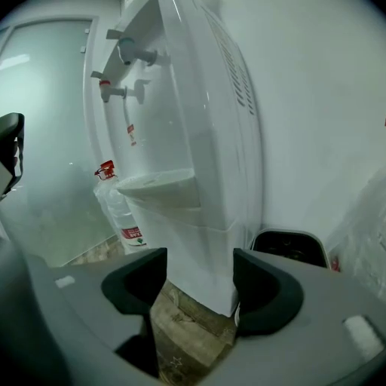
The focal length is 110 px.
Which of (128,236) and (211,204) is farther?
(128,236)

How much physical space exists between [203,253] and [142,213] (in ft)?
0.559

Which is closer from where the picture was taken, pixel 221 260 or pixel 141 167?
pixel 221 260

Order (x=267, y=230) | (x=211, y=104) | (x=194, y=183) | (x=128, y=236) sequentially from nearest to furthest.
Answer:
1. (x=211, y=104)
2. (x=194, y=183)
3. (x=267, y=230)
4. (x=128, y=236)

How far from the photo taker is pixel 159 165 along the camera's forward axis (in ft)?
0.600

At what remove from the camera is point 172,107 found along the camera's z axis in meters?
0.122

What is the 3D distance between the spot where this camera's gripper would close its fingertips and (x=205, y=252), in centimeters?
6.6

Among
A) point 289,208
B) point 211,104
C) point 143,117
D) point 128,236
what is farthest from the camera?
point 128,236

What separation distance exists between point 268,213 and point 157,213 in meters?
0.332

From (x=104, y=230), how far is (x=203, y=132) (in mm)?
1076

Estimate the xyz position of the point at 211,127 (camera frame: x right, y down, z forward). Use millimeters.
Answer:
(15, -53, 83)

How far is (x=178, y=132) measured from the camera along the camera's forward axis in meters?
0.132

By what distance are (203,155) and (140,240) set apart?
0.506m

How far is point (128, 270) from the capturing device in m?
0.051

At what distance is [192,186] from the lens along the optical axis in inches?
4.58

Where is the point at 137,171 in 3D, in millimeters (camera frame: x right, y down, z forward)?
(-125, -50, 241)

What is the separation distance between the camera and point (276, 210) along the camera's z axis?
302 mm

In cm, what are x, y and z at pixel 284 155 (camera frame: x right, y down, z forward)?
(23.9, -10.0, 24.0)

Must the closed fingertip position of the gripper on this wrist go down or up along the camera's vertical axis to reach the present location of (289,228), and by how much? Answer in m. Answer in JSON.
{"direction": "down", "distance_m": 0.062}

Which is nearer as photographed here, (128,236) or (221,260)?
(221,260)

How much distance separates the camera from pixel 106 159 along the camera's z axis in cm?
71.9

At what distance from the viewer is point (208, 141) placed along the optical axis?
90mm

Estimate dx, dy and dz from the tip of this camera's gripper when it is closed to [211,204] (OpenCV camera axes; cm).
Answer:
(2.2, -4.0, 0.8)

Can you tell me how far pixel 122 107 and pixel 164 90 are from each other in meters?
0.164

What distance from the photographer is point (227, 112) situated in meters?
0.102

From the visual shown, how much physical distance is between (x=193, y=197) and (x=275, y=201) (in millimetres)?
303

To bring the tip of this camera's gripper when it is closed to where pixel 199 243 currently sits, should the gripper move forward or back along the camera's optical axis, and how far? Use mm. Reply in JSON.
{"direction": "forward", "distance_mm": 49}
